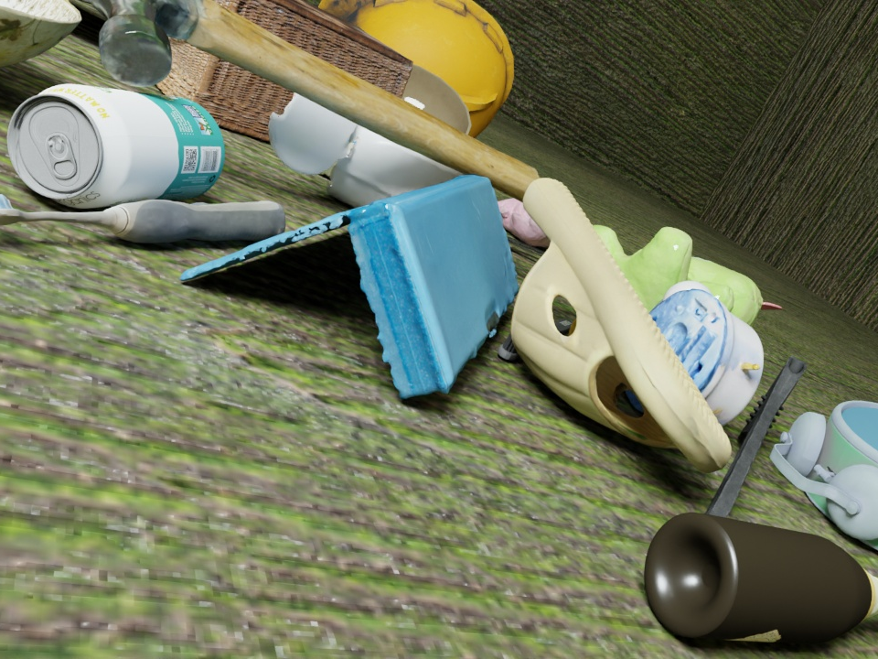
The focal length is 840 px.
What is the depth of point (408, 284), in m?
0.429
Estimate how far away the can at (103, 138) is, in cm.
41.1
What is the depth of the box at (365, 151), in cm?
61.7
